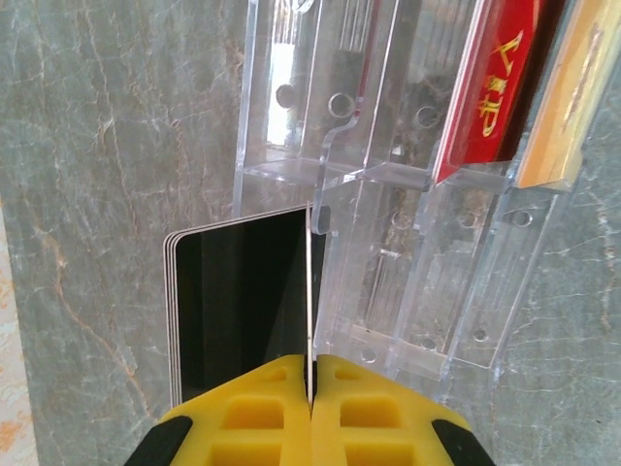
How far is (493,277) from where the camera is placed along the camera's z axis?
0.180 metres

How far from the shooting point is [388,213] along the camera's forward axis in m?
0.187

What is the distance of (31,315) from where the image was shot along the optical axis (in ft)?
1.008

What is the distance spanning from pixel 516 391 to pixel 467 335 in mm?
39

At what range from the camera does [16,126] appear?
25.0 centimetres

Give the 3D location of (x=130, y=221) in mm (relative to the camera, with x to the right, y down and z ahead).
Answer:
(-112, -8, 244)

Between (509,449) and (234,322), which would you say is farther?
(509,449)

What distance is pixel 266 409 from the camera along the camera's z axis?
0.072 meters

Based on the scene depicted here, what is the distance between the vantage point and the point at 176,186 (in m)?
0.224

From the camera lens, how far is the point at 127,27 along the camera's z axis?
0.203m

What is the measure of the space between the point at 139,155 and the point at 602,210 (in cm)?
23.6

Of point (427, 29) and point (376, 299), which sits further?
point (376, 299)

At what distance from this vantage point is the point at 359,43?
16.9cm

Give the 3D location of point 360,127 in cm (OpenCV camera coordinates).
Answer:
(2.6, -5.0, 18.0)

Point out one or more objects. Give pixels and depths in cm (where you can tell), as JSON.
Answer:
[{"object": "black VIP card", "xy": [243, 301], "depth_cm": 10.3}, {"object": "clear acrylic tray", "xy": [388, 292]}]

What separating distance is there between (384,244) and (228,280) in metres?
0.112

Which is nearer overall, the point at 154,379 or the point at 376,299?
the point at 376,299

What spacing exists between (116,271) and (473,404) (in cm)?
23.7
